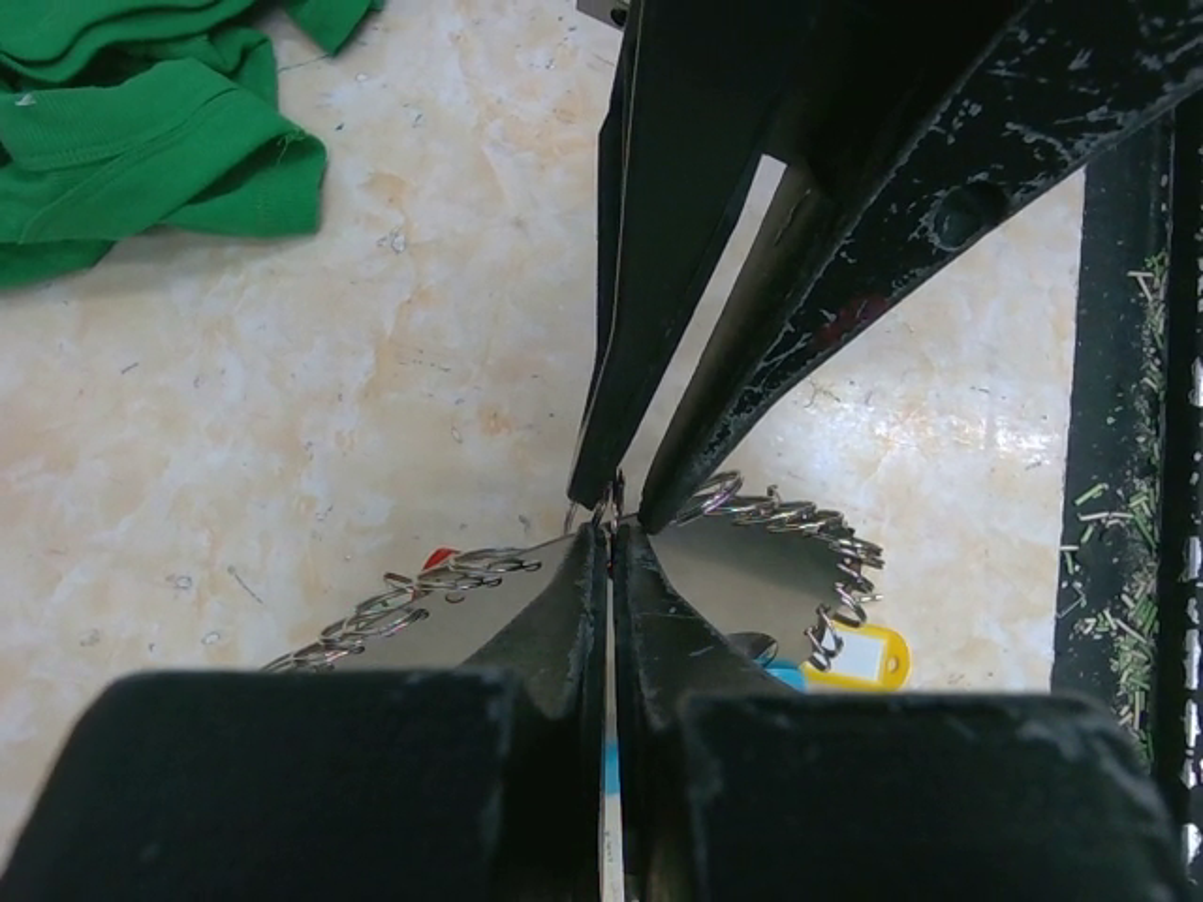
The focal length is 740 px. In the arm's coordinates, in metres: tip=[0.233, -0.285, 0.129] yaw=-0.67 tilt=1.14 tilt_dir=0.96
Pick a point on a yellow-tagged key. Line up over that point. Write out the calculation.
Yellow-tagged key: at (874, 658)
Where the gripper would land: (660, 591)
Gap right in the image ≈ 0.071 m
Gap up in the image ≈ -0.023 m
Image right, in the arm's axes = (cos(yaw), sin(yaw)) = (cos(-0.67), sin(-0.67)) = (0.784, -0.621)
Image up, in the arm's axes = (-sin(yaw), cos(yaw)) = (0.621, 0.784)
Move = gap right × image right + gap up × image up = 0.071 × (0.784, -0.621) + (-0.023) × (0.621, 0.784) = (0.041, -0.062) m
Goal = tip + move = (0.233, -0.285) + (0.041, -0.062) = (0.274, -0.347) m
Distance to move = √(0.041² + (-0.062)²) = 0.074 m
Lined up before the move (within 0.02 m)? 0.074 ≥ 0.02, so no
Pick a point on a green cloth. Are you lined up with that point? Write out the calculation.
Green cloth: at (140, 117)
Where the gripper would land: (660, 591)
Gap right in the image ≈ -0.181 m
Gap up in the image ≈ 0.165 m
Image right, in the arm's axes = (cos(yaw), sin(yaw)) = (cos(-0.67), sin(-0.67)) = (0.784, -0.621)
Image up, in the arm's axes = (-sin(yaw), cos(yaw)) = (0.621, 0.784)
Move = gap right × image right + gap up × image up = -0.181 × (0.784, -0.621) + 0.165 × (0.621, 0.784) = (-0.039, 0.242) m
Goal = tip + move = (0.233, -0.285) + (-0.039, 0.242) = (0.194, -0.043) m
Distance to move = √((-0.039)² + 0.242²) = 0.245 m
Lined up (within 0.02 m)? 0.245 ≥ 0.02, so no
